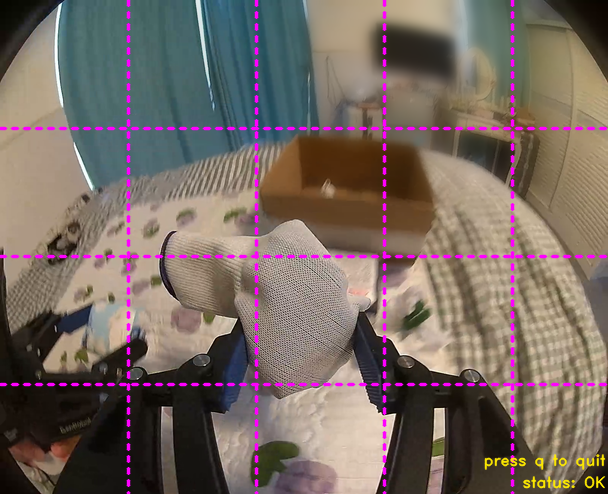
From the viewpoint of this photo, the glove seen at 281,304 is 10 centimeters away.
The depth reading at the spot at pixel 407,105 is 135 centimeters.
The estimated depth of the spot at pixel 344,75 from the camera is 153 centimeters.
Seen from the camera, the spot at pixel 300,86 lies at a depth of 169 centimeters.
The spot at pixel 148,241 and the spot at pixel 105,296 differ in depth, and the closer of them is the spot at pixel 105,296.
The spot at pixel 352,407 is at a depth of 19 centimeters.
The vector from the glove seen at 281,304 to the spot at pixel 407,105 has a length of 186 centimeters.
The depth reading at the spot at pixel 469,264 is 28 centimeters.
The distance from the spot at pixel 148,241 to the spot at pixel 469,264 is 60 centimeters.
